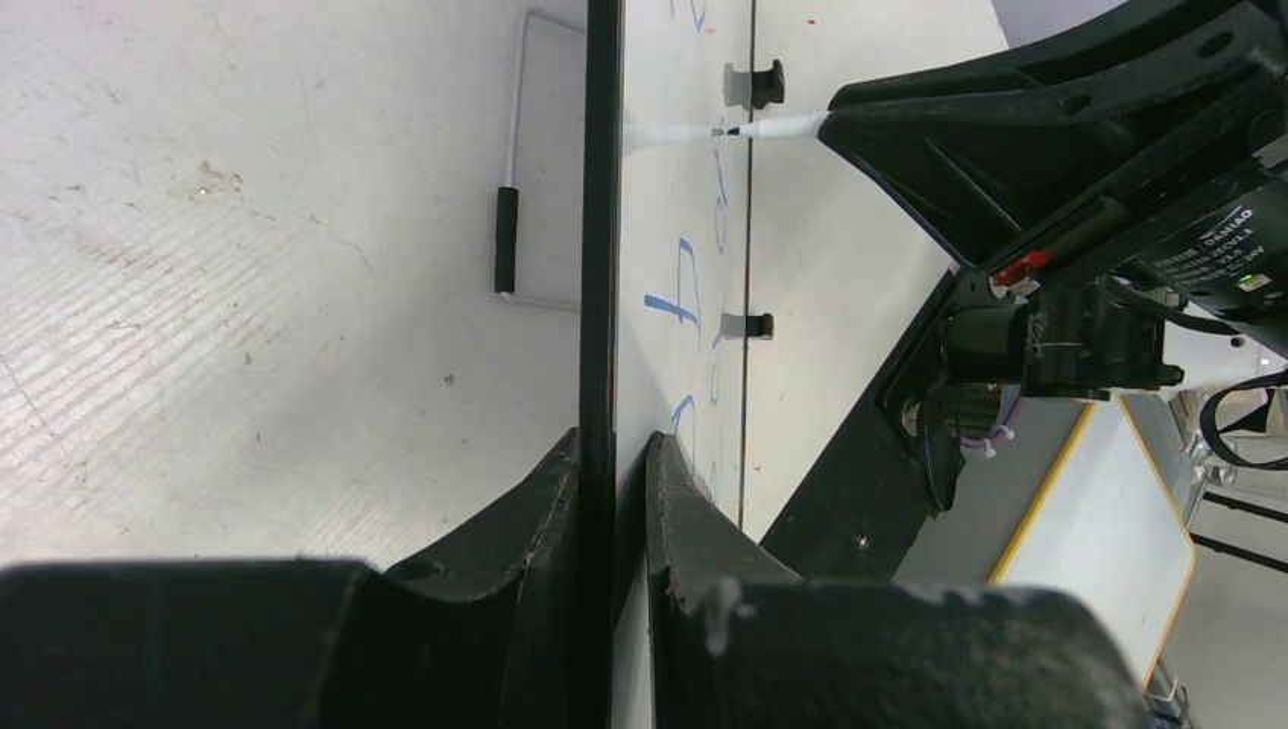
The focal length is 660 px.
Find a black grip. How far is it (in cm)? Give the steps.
Position in the image: (508, 193)
Endpoints: (504, 292), (508, 187)
Size in the image = sqrt((508 - 504)^2 + (292 - 187)^2) = 105 px
Real size: about 5.3 cm
Distance from the camera = focal length * real size / size in the image = 660 * 5.3 / 105 = 33.3 cm
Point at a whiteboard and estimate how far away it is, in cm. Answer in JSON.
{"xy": [1101, 545], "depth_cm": 68.0}
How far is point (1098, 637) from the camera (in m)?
0.033
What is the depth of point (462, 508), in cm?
32.4
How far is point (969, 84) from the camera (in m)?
0.220
